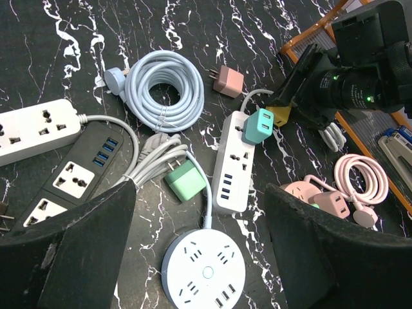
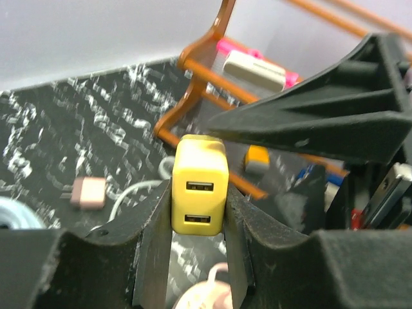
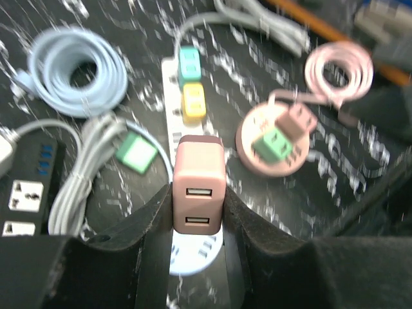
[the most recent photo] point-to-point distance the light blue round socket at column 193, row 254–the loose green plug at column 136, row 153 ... 6.0 in
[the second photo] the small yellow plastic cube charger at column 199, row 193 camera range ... 4.5 in
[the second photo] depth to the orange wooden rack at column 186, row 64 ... 15.9 in
